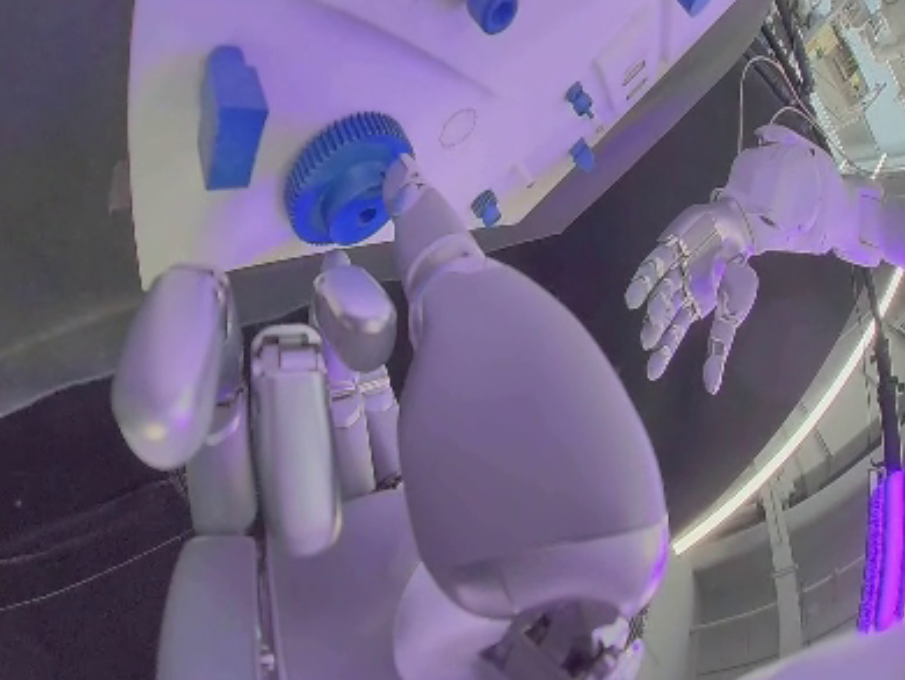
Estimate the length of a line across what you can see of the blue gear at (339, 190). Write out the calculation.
Physical size ≈ 5.5 cm
Edges: (321, 244), (366, 113)
Size in pixels = √((366 − 321)² + (244 − 113)²) = 139 px
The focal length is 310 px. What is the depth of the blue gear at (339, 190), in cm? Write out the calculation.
Distance from the camera = focal length × physical size ÷ size in pixels = 310 × 5.5 ÷ 139 = 12.3 cm
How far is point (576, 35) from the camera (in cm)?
13.7
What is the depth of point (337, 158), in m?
0.111
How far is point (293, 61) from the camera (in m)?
0.078
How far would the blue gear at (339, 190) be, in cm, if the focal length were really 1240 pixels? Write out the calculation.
Distance from the camera = focal length × physical size ÷ size in pixels = 1240 × 5.5 ÷ 139 = 49.1 cm
